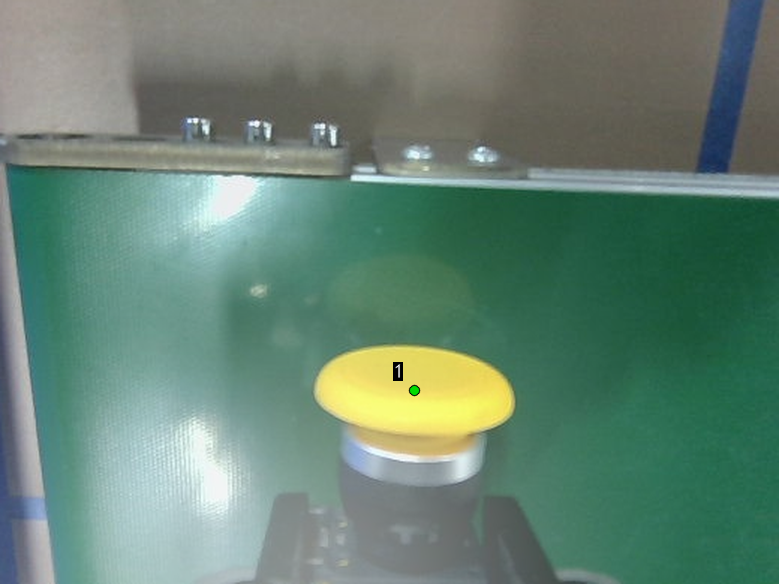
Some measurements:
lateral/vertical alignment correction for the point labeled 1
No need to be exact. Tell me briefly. 0 centimeters right and 4 centimeters up, then it's aligned.
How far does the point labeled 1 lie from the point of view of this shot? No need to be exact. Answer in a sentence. The depth is 14 centimeters.
